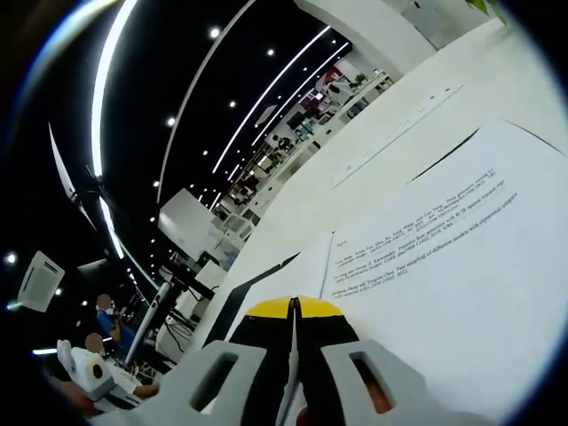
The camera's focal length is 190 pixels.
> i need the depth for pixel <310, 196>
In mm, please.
approx. 397mm
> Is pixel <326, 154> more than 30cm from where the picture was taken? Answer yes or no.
yes
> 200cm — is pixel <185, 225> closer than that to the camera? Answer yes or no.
no
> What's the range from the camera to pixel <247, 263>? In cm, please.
approx. 44.4cm
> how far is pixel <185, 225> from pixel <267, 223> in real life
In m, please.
approx. 4.225m
